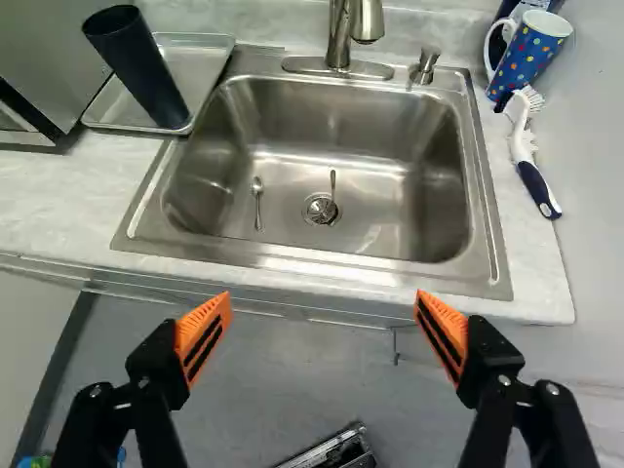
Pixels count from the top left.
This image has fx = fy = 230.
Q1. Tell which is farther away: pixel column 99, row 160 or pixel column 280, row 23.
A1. pixel column 280, row 23

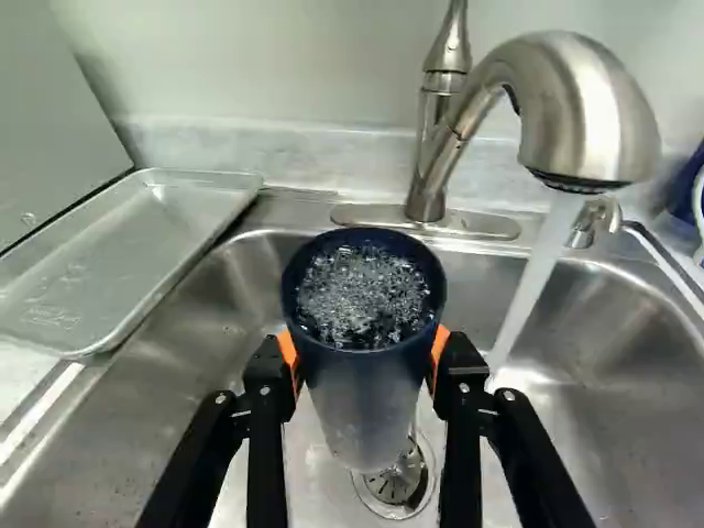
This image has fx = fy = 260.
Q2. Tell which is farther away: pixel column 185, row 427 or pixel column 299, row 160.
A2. pixel column 299, row 160

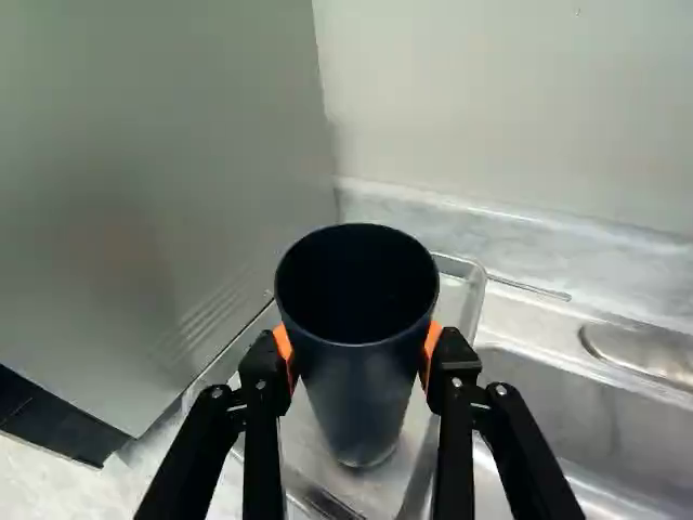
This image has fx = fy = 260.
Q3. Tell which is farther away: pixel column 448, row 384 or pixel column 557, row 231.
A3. pixel column 557, row 231

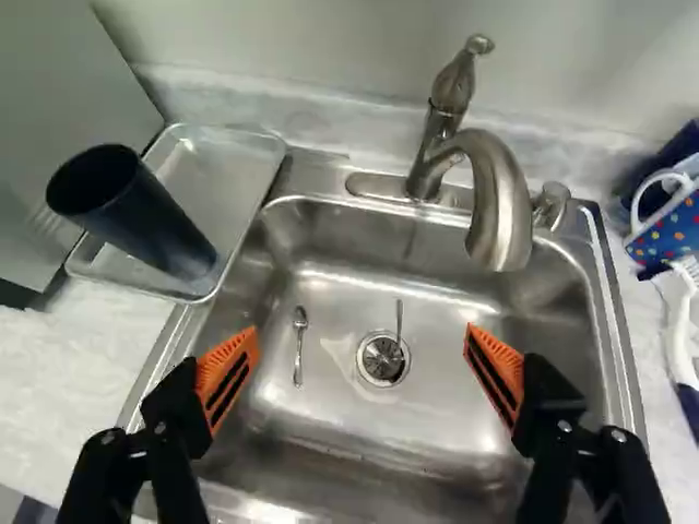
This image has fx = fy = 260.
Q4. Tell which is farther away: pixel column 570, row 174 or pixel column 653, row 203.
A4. pixel column 570, row 174

